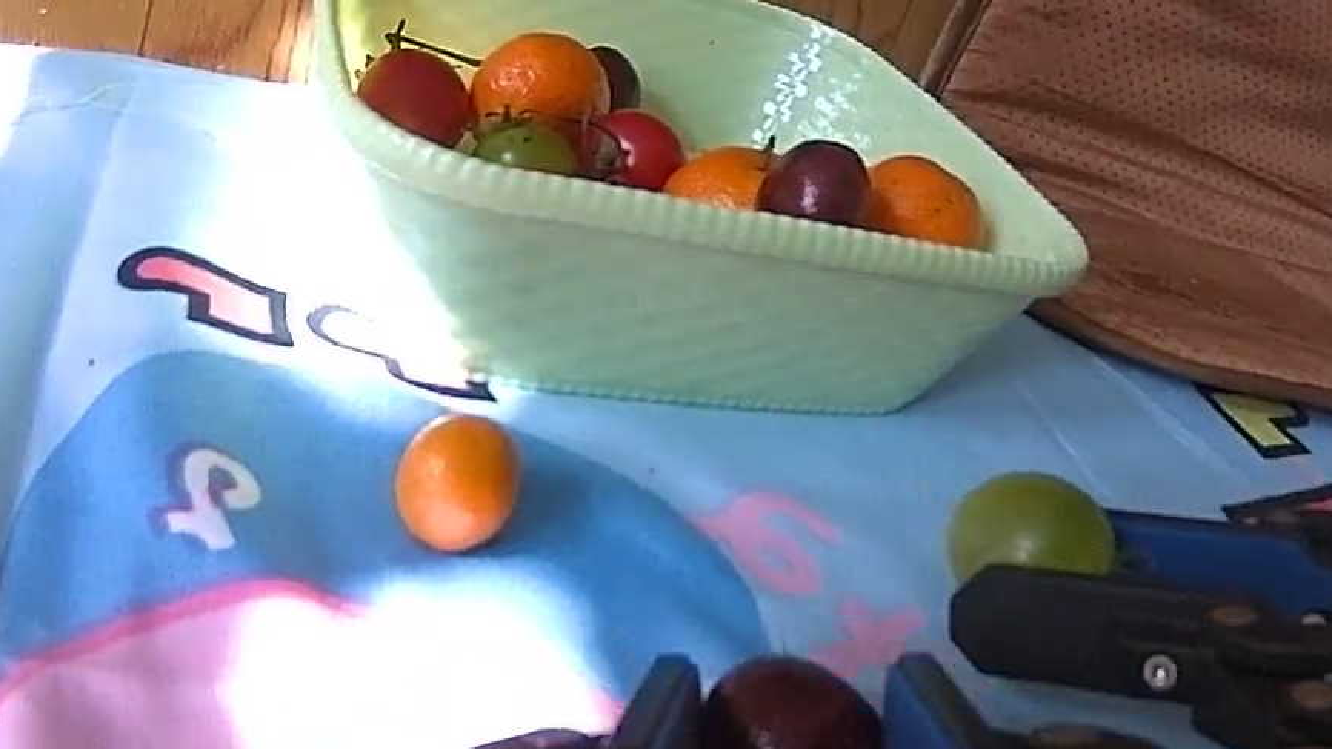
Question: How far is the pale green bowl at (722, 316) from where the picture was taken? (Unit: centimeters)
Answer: Approximately 22.4 cm.

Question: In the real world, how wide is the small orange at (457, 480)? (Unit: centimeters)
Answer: Approximately 2.1 cm.

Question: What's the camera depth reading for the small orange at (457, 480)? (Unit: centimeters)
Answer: Approximately 17.6 cm.

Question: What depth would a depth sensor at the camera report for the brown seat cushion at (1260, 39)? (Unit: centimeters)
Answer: Approximately 45.9 cm.

